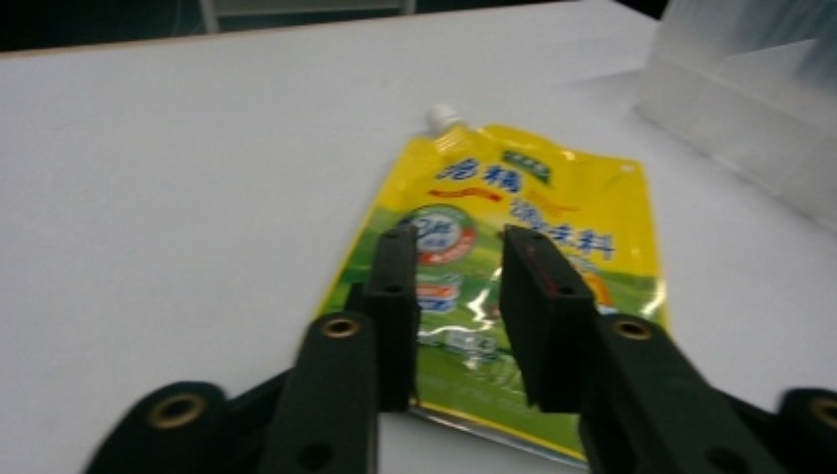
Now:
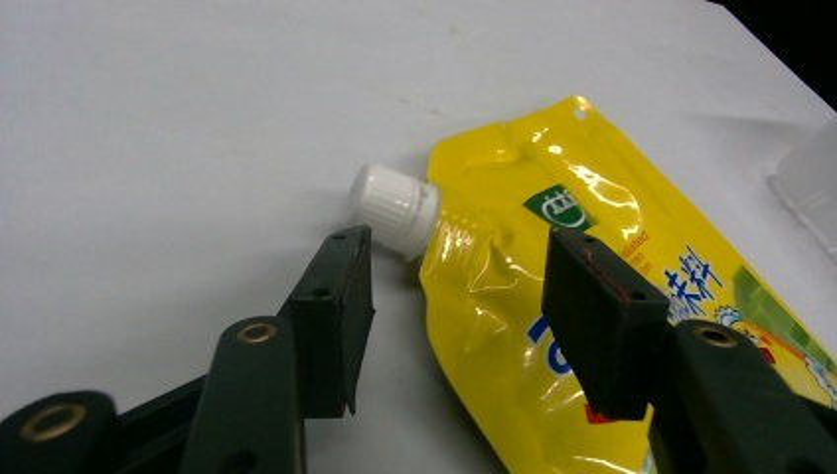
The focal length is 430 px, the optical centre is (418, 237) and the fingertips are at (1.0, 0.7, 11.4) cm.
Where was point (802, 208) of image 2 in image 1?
[659, 118]
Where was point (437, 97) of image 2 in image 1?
[381, 122]
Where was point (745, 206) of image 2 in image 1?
[616, 128]
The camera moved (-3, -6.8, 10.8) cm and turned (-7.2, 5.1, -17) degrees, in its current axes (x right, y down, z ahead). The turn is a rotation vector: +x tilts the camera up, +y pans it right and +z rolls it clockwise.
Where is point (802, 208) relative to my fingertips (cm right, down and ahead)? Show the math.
In image 1: (659, 118)
Lens distortion: small
Without the rotation = (659, 118) rotated by (7.2, -5.1, 17) degrees = (649, 136)
Disparity in x = 649 − 802 = -153 px
Pixels from centre = 649 − 418 = 231 px
Depth = (focal length × move right − pixels from centre × move ahead) ÷ disparity = (430 × (-3) − 231 × 10.8) ÷ (-153) = (-1290 − 2494.8) ÷ (-153) = -3784.8 ÷ (-153) = 24.7 cm
Right of the camera ≈ 22.3 cm
Down from the camera ≈ -1.7 cm
From the fingertips = (right, down, depth) − fingertips = (22.3, -1.7, 24.7) − (1.0, 0.7, 11.4) = (21.3, -2.4, 13.3) cm
Would closing now pinch that exact spot? no
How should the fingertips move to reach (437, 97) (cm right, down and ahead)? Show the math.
In image 1: (381, 122)
Lens distortion: small
Without the rotation = (381, 122) rotated by (7.2, -5.1, 17) degrees = (386, 49)
Disparity in x = 386 − 437 = -51 px
Pixels from centre = 386 − 418 = -32 px
Depth = (focal length × move right − pixels from centre × move ahead) ÷ disparity = (430 × (-3) − (-32) × 10.8) ÷ (-51) = (-1290 − (-345.6)) ÷ (-51) = -944.4 ÷ (-51) = 18.5 cm
Right of the camera = (x − centre x) × depth ÷ focal length = (437 − 418) × 18.5 ÷ 430 = 0.8 cm
Down from the camera = (y − centre y) × depth ÷ focal length = (97 − 237) × 18.5 ÷ 430 = -6.0 cm
From the fingertips = (right, down, depth) − fingertips = (0.8, -6.0, 18.5) − (1.0, 0.7, 11.4) = (-0.2, -6.7, 7.1) cm
Would closing now pinch that exact spot? no
